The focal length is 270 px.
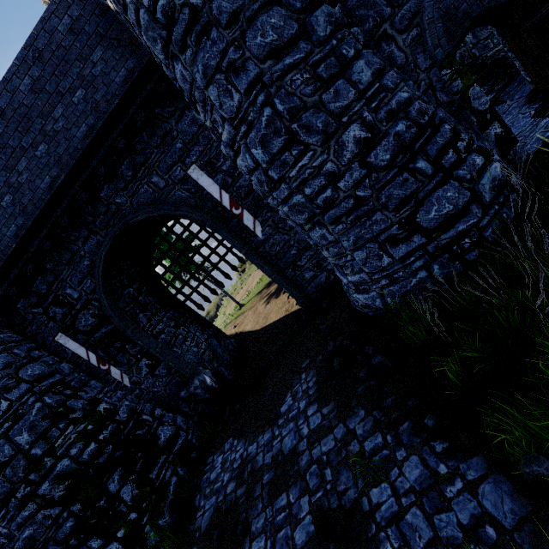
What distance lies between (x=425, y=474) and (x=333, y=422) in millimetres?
1992

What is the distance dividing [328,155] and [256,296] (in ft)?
49.0

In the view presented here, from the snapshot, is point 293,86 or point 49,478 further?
point 49,478

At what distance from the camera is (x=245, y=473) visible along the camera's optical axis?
6387mm

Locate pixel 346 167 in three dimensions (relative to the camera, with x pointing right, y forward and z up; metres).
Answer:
(1.28, 4.83, 1.88)

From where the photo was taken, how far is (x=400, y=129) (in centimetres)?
473

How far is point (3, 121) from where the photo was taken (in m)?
7.61

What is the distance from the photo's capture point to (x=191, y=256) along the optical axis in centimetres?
1230

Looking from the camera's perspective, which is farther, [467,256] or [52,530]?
[52,530]

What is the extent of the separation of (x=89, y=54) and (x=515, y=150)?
10671 millimetres

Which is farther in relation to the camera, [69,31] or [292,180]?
[69,31]

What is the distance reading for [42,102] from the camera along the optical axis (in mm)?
7559

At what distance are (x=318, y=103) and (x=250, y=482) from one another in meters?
7.66

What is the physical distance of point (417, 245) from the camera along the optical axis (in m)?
5.17

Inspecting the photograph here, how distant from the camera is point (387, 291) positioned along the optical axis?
5.89m

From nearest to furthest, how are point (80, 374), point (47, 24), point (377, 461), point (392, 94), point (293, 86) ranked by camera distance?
point (377, 461) → point (293, 86) → point (392, 94) → point (47, 24) → point (80, 374)

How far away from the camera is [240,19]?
14.6ft

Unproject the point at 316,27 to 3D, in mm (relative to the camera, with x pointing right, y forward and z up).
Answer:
(693, 4570, 4120)

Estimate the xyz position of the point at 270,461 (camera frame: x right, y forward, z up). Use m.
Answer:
(-0.08, 5.96, -4.07)

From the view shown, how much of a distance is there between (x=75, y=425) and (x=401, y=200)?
31.3ft

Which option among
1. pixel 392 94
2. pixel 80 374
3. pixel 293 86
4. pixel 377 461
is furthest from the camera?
pixel 80 374

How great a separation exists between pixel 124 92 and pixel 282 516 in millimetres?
10545

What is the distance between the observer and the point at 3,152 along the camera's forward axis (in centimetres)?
780
